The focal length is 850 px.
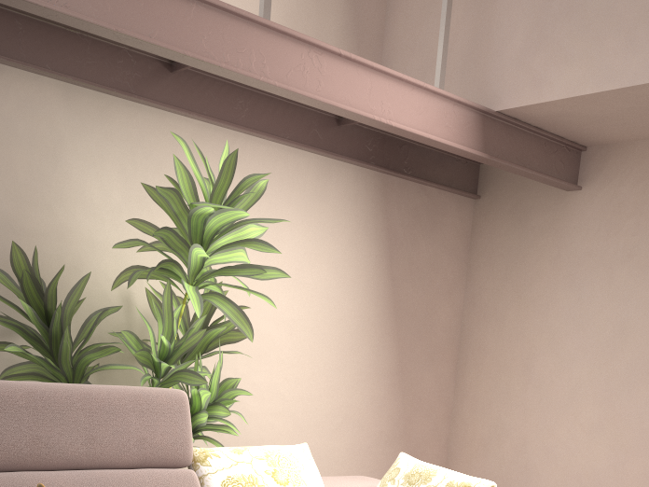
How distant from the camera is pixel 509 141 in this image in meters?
4.12

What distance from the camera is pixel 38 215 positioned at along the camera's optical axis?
352 cm

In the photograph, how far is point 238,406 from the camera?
4.00 metres

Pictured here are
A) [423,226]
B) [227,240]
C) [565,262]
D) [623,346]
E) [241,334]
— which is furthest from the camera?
[423,226]

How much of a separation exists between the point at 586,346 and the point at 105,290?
7.51ft

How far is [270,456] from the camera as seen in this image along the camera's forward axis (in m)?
2.92

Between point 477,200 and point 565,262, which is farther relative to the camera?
point 477,200

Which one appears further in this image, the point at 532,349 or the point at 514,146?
the point at 532,349

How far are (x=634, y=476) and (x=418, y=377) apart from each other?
1.35 meters

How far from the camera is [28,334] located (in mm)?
3087

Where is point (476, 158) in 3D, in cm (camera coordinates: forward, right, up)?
(401, 69, 37)

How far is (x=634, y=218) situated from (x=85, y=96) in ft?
8.10

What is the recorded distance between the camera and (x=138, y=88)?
379cm

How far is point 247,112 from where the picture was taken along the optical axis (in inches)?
161

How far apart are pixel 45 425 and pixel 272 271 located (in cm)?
106

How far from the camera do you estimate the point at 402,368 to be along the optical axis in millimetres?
4626

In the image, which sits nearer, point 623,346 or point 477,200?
point 623,346

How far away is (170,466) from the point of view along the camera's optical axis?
9.03 ft

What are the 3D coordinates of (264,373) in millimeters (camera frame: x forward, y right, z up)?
(4093, -294, -608)

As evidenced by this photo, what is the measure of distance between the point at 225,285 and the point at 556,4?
184 centimetres

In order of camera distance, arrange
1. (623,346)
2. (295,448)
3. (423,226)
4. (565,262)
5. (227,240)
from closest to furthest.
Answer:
(295,448) < (227,240) < (623,346) < (565,262) < (423,226)

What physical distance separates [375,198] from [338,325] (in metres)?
0.68

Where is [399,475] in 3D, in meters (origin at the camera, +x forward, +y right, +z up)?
(2.91, 0.26, -0.80)
